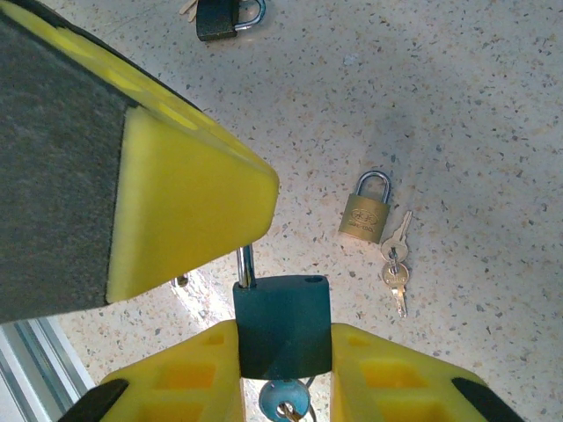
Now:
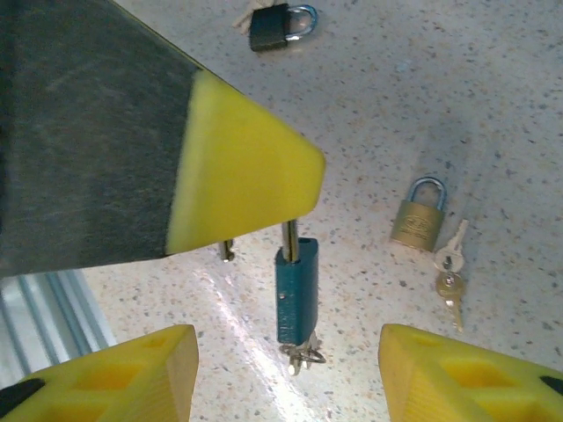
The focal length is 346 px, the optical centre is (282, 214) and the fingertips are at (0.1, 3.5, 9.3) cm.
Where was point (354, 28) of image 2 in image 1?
[303, 19]
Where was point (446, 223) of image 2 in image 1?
[391, 215]
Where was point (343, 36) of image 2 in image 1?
[292, 27]
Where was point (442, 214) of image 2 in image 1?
[387, 206]
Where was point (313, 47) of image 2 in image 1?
[262, 38]
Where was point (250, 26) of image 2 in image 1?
[196, 15]
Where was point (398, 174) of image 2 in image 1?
[347, 168]
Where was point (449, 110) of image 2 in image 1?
[394, 104]
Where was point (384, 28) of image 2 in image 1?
[333, 20]
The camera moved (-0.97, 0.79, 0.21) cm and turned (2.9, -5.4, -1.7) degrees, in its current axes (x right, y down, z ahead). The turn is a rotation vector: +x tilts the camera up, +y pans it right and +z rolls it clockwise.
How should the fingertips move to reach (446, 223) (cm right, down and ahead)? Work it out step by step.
Match in image 1: (391, 215)
Lens distortion: small
Without the rotation = (391, 215) rotated by (-2.9, 5.4, 1.7) degrees = (428, 237)
Shift in x = 428 - 446 = -18 px
Pixels from centre = 428 - 282 = 146 px
Depth = (focal length * move right - pixels from centre * move ahead) / shift = (346 * (-0.97) - 146 * 0.21) / (-18) = (-335.62 - 30.66) / (-18) = -366.28 / (-18) = 20.3 cm
Right of the camera = (x - centre x) * depth / focal length = (446 - 282) * 20.3 / 346 = 9.6 cm
Down from the camera = (y - centre y) * depth / focal length = (223 - 214) * 20.3 / 346 = 0.5 cm
From the fingertips = (right, down, depth) - fingertips = (9.6, 0.5, 20.3) - (0.1, 3.5, 9.3) = (9.5, -3.0, 11.0) cm
If I closed now, would that point be between the fingertips? no
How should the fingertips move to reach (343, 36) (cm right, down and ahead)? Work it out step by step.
Match in image 1: (292, 27)
Lens distortion: small
Without the rotation = (292, 27) rotated by (-2.9, 5.4, 1.7) degrees = (329, 49)
Shift in x = 329 - 343 = -14 px
Pixels from centre = 329 - 282 = 47 px
Depth = (focal length * move right - pixels from centre * move ahead) / shift = (346 * (-0.97) - 47 * 0.21) / (-14) = (-335.62 - 9.87) / (-14) = -345.49 / (-14) = 24.7 cm
Right of the camera ~ 4.4 cm
Down from the camera ~ -12.9 cm
From the fingertips = (right, down, depth) - fingertips = (4.4, -12.9, 24.7) - (0.1, 3.5, 9.3) = (4.3, -16.4, 15.4) cm
If I closed now, would that point be between the fingertips? no
